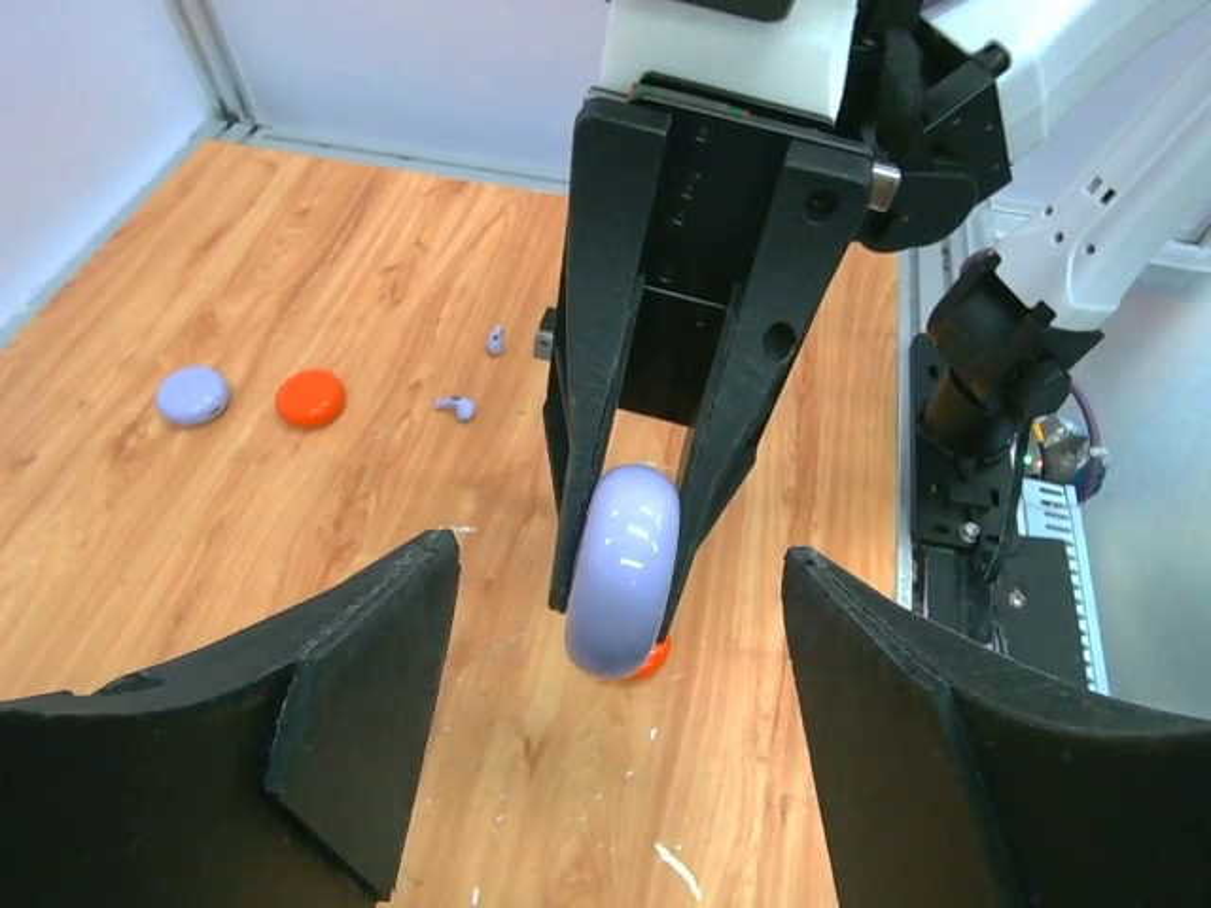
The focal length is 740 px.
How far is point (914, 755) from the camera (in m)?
0.08
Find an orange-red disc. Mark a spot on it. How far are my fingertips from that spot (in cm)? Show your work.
Where the fingertips would meet: pixel (613, 552), depth ≈ 14.9 cm
Orange-red disc: pixel (309, 396), depth ≈ 54.3 cm
Ahead = object depth − fingertip depth = 54.3 − 14.9 = 39.4 cm
Right of the fingertips ≈ -22.6 cm
Down from the fingertips ≈ -6.6 cm
Total distance = √(ahead² + right² + down²) = √(39.4² + (-22.6)² + (-6.6)²) = 45.9 cm
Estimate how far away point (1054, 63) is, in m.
0.26
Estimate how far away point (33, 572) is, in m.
0.48
